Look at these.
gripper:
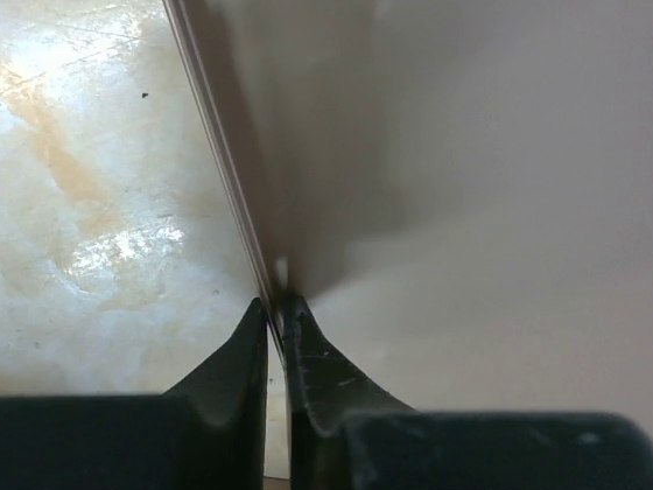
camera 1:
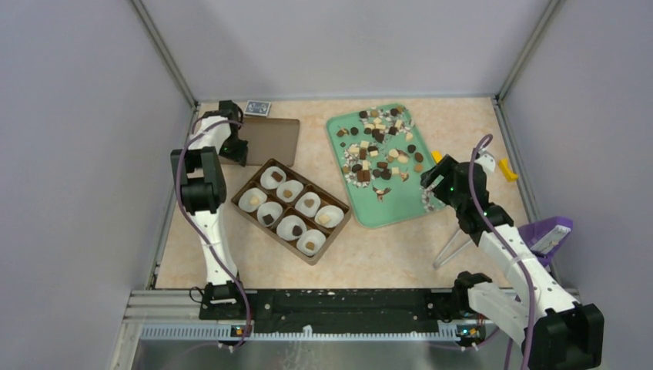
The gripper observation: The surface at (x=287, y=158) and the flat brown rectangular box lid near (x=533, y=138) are 6.4 cm apart.
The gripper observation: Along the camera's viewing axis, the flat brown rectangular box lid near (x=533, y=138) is 13.5 cm out.
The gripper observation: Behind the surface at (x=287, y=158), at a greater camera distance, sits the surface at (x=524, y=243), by 2.7 cm.
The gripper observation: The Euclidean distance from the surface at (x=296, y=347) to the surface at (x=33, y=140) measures 7.9 cm.
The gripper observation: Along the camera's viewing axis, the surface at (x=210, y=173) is 12.5 cm out.
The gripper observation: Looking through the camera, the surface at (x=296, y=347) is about 10.1 cm away.
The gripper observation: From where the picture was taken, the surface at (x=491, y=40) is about 11.9 cm away.
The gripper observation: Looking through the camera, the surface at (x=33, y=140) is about 11.3 cm away.
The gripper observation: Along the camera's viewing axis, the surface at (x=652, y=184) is 14.8 cm out.
